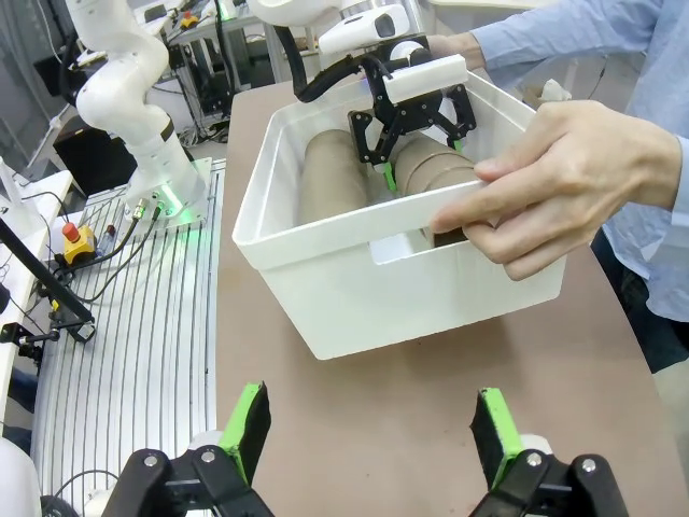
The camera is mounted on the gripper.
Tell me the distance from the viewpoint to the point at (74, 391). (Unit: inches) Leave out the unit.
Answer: 24.7
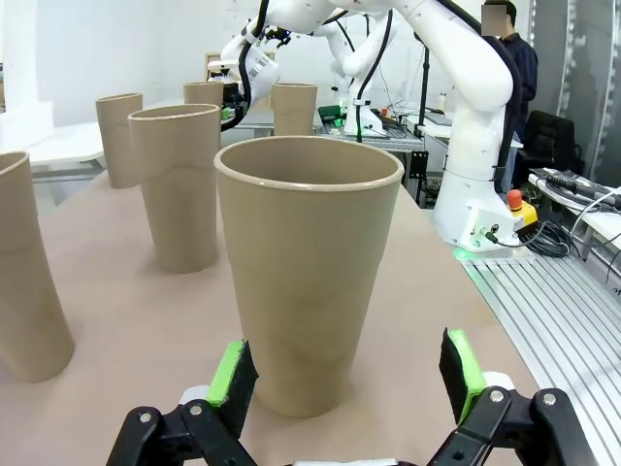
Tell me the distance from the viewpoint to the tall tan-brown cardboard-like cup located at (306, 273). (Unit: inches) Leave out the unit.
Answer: 5.7
